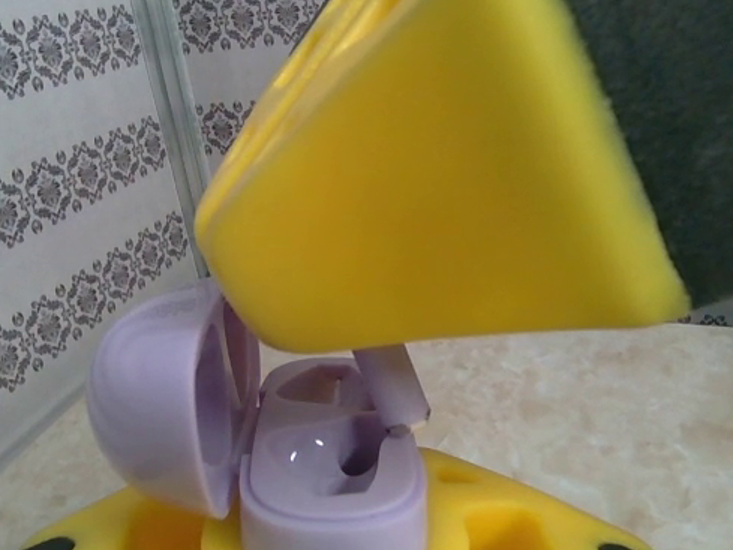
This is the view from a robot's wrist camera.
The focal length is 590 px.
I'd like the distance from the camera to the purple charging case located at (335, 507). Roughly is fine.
0.06 m
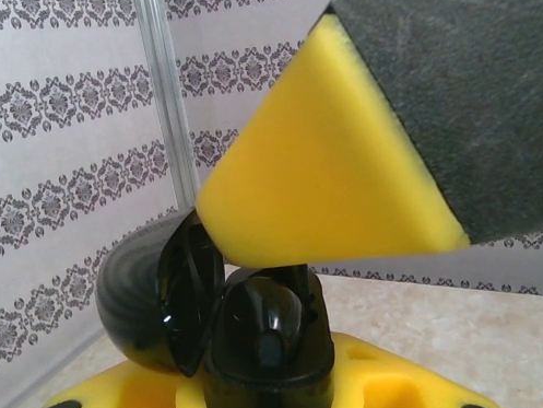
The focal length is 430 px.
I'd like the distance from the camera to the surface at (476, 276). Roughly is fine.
0.68 m
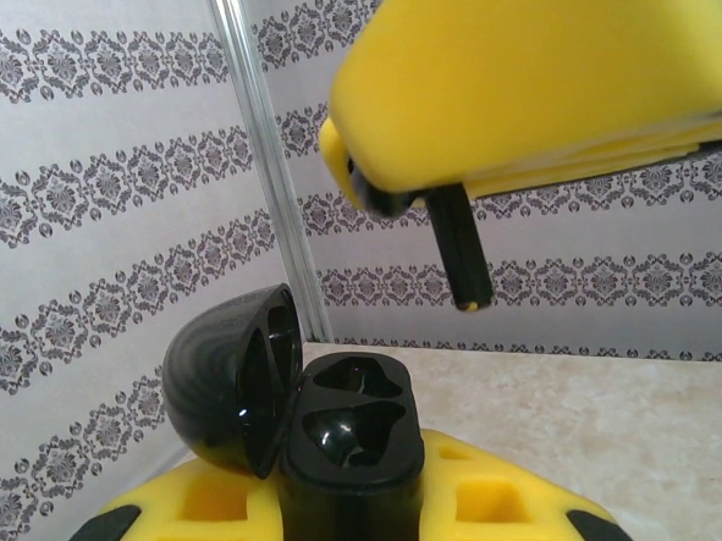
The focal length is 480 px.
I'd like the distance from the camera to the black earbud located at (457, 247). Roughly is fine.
0.07 m
